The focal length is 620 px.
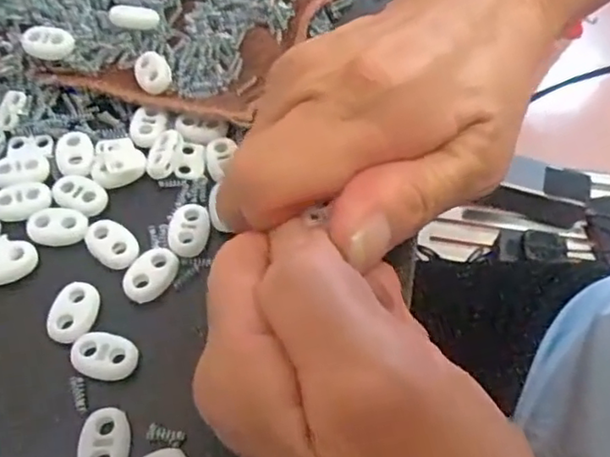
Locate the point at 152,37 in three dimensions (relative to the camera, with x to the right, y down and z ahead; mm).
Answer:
(-72, -90, 293)

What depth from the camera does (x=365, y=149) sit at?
0.524 feet

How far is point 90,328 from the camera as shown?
0.217m

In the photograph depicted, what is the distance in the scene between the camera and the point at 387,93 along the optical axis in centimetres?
15.6

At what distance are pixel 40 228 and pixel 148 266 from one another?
0.151 feet

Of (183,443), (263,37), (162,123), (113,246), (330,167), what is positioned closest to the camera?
(330,167)

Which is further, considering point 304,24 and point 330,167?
point 304,24

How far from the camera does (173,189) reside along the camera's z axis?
253mm

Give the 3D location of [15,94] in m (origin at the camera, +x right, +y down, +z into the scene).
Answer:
(-0.127, -0.059, 0.271)

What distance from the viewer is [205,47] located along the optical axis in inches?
11.43

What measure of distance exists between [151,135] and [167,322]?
0.086m

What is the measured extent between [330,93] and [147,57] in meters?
0.143

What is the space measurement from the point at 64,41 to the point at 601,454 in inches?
11.52

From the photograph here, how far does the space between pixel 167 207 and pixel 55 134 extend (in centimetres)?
6.5

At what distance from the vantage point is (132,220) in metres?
0.243

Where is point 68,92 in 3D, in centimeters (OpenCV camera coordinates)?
(-10.6, -6.1, 27.7)

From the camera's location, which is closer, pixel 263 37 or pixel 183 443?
pixel 183 443

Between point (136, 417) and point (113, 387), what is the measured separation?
1.4 centimetres

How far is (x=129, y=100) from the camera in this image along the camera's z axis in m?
0.270

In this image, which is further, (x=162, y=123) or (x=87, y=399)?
(x=162, y=123)

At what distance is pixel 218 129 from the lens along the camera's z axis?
0.263 meters

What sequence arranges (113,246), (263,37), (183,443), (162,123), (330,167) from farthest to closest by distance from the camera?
(263,37) > (162,123) > (113,246) > (183,443) > (330,167)

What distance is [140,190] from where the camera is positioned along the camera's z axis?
252 mm
